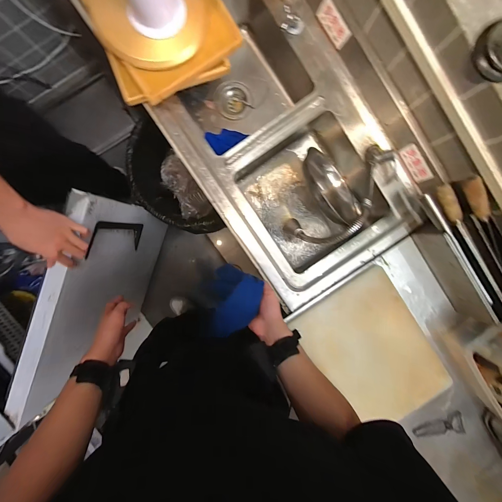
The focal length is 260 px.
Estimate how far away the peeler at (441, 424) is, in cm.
74.1
